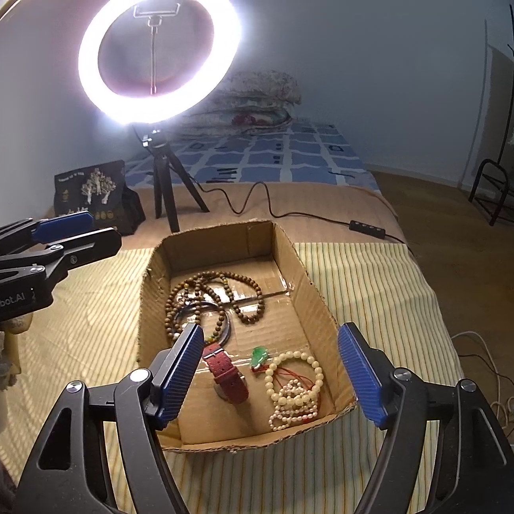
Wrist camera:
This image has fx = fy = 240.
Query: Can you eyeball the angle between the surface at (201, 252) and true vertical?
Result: 8 degrees
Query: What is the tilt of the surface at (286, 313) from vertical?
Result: 87 degrees
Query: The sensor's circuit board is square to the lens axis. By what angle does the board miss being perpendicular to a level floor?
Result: 40 degrees
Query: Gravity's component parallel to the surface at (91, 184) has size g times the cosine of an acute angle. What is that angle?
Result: 21 degrees
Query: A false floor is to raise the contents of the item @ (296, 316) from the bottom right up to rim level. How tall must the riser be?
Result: 2 inches
